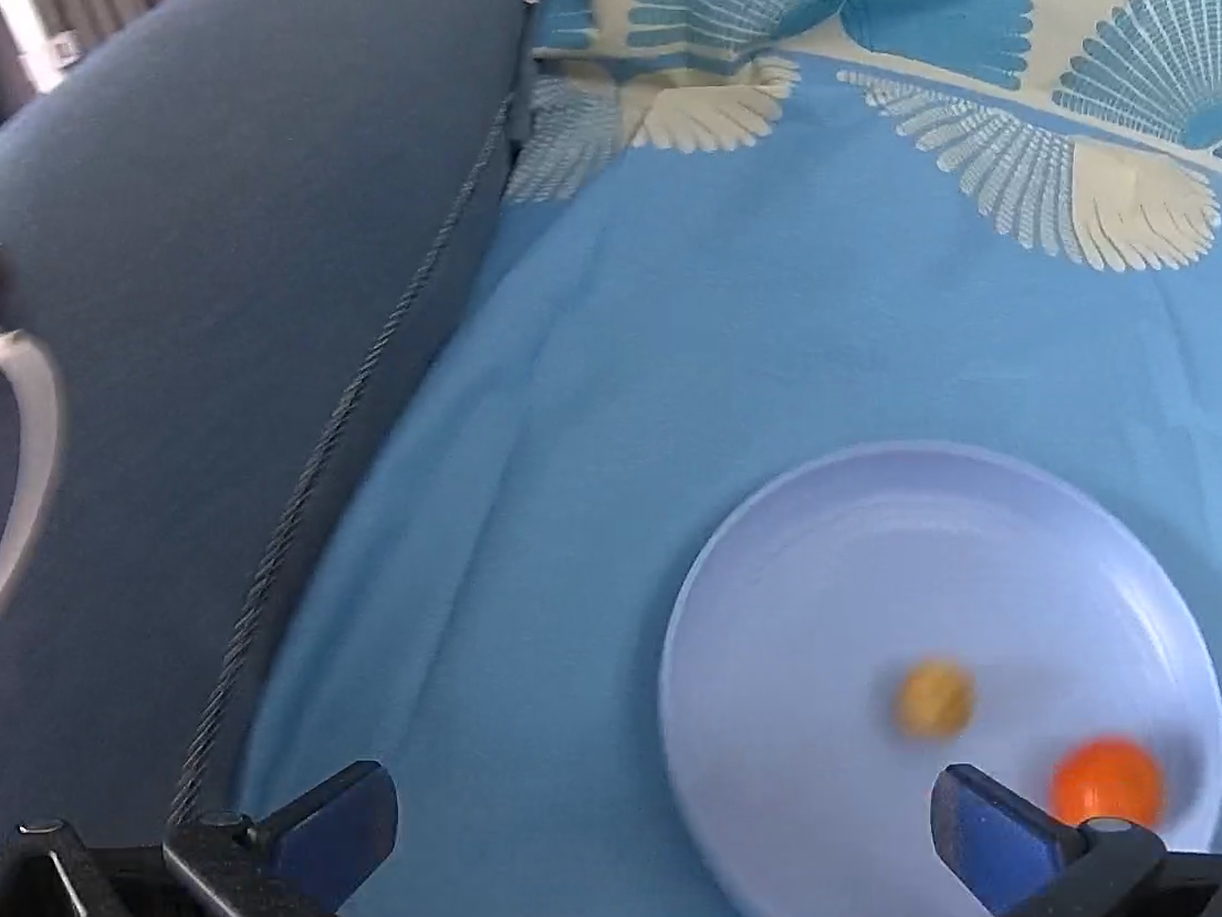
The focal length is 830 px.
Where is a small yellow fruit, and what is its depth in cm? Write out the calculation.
Location: (933, 700)
Endpoints: (931, 739), (937, 660)
Size in the image = sqrt((937 - 931)**2 + (739 - 660)**2) = 79 px
True size ~ 2.5 cm
Depth = focal length * true size / size in the image = 830 * 2.5 / 79 = 26.3 cm
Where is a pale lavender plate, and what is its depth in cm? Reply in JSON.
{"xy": [915, 539], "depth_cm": 28.5}
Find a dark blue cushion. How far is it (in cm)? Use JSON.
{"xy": [196, 275], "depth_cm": 20.4}
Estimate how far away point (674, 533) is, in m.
0.296
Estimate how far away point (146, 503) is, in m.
0.188
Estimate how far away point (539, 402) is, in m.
0.325
